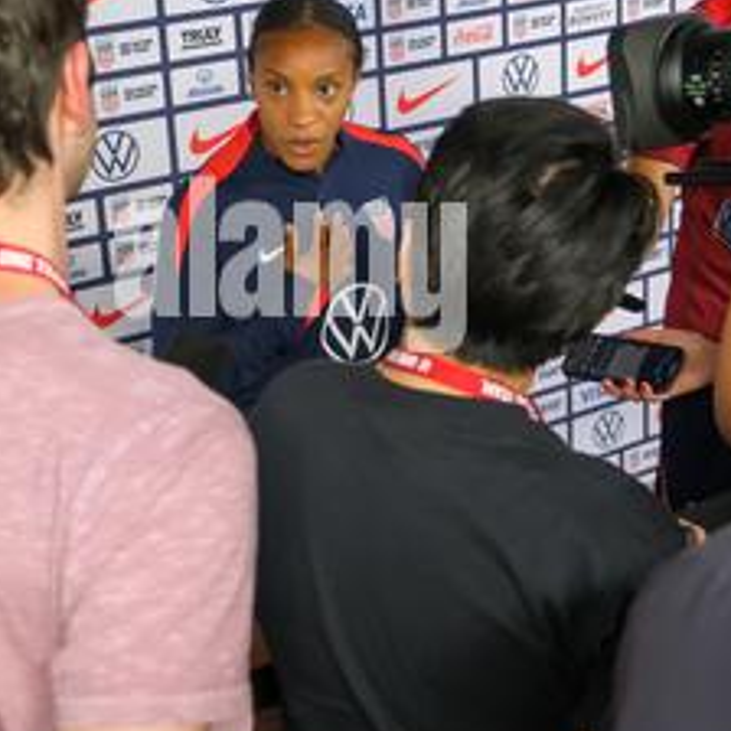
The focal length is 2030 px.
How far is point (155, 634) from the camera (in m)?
1.551
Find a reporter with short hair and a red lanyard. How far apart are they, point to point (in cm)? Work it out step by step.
Reporter with short hair: at (461, 471), depth ≈ 180.8 cm
Red lanyard: at (458, 380), depth ≈ 188.1 cm
Gap across the image ≈ 7.9 cm
Depth gap = 188.1 - 180.8 = 7.3 cm
Distance = √(gap across the image² + depth gap²) = √(7.9² + 7.3²) = 10.8 cm
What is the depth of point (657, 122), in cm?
236.1
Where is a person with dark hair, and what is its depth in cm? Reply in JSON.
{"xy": [8, 399], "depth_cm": 158.0}
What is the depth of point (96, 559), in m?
1.552
